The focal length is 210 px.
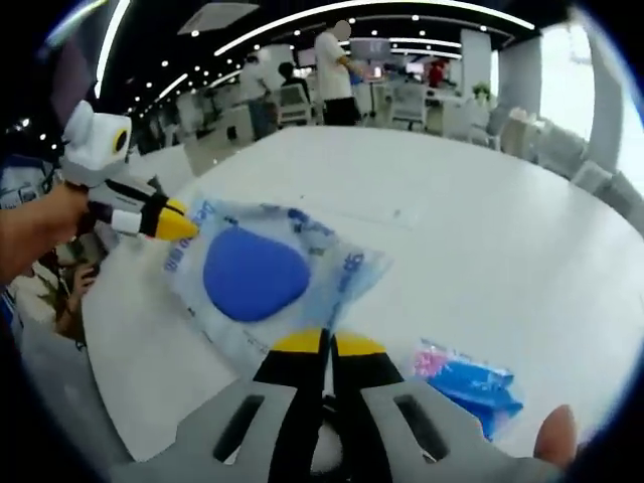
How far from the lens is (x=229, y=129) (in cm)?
411.5

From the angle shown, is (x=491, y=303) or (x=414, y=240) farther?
(x=414, y=240)

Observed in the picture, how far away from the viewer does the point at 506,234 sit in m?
0.29

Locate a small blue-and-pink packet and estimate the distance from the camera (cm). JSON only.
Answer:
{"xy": [468, 379], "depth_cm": 13.8}

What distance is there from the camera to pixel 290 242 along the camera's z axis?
17.5 centimetres

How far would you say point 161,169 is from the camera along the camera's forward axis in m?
1.47

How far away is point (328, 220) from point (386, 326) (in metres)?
0.21

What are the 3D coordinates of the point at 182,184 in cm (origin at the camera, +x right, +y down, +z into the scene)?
(-139.8, -52.0, 170.3)

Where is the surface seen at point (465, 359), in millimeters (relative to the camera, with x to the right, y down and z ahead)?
(151, 132, 167)

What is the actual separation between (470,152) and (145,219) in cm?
84.4

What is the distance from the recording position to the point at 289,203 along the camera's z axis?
17.13 inches

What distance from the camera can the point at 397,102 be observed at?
91.31 inches

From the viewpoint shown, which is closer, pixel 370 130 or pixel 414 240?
pixel 414 240

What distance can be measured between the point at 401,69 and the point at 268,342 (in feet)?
18.36

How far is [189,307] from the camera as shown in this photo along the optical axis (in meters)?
0.17

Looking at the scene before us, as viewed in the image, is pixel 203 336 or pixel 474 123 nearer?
pixel 203 336

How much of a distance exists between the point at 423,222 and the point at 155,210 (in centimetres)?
37.8

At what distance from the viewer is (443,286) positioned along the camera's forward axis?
24.4cm
